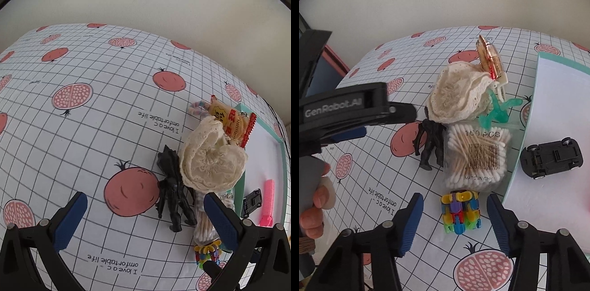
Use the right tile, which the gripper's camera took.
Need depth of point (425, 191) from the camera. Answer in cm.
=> 17.6 cm
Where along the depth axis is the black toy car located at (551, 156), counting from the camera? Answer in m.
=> 0.118 m
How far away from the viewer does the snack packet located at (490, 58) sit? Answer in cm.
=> 13.4 cm
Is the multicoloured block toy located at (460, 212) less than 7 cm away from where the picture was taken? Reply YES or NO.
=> NO
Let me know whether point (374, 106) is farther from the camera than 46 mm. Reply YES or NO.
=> YES
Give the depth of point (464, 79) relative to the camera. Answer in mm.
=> 140 mm
